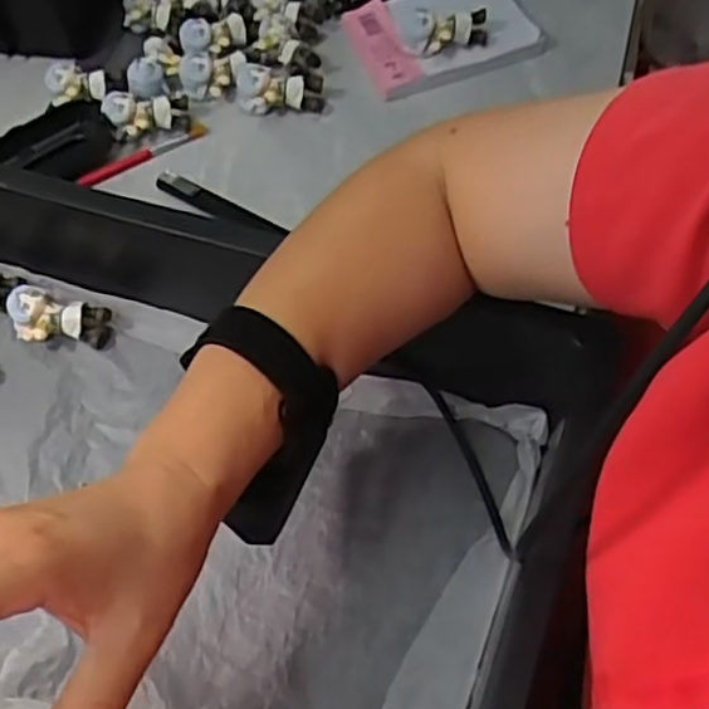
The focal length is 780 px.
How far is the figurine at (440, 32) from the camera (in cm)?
55.6
